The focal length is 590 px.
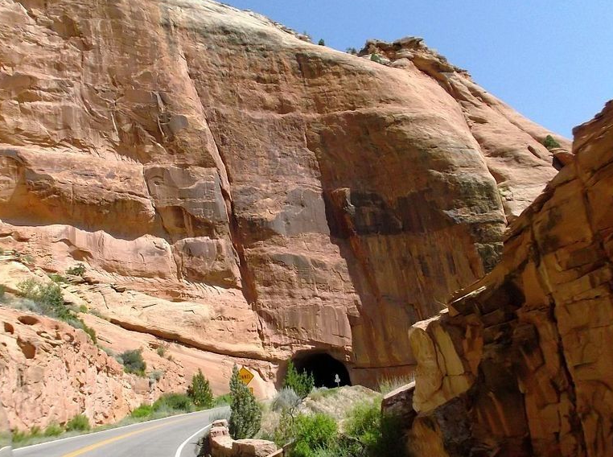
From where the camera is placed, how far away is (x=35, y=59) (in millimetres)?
35675

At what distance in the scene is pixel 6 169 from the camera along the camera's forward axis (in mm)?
31369

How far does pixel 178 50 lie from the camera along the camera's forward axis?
41508 mm

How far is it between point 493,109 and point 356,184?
19.8 meters

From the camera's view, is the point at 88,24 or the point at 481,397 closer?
the point at 481,397

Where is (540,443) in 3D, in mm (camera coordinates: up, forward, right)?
(-2139, 5948, 2319)

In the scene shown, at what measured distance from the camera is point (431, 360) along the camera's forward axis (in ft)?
24.2

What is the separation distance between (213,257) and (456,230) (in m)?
16.3

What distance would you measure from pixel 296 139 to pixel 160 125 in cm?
1002

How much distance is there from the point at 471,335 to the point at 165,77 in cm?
3584

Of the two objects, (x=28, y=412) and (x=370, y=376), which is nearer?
(x=28, y=412)

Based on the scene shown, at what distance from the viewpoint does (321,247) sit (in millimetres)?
39108

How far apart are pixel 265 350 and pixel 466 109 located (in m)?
29.9

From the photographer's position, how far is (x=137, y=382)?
1016 inches

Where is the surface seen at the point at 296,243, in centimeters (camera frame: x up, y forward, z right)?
(-97, 3846, -66)

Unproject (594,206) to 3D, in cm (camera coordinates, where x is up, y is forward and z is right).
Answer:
(21, 575, 274)

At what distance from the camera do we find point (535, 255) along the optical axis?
21.1 feet

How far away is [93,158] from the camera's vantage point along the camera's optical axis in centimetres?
3470

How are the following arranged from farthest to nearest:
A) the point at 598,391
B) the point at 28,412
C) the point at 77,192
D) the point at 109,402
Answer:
the point at 77,192 > the point at 109,402 > the point at 28,412 > the point at 598,391

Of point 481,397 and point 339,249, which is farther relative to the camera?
point 339,249

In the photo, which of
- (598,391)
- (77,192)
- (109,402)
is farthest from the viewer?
(77,192)

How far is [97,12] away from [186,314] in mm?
21954

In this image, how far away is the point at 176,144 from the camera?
37.3 m
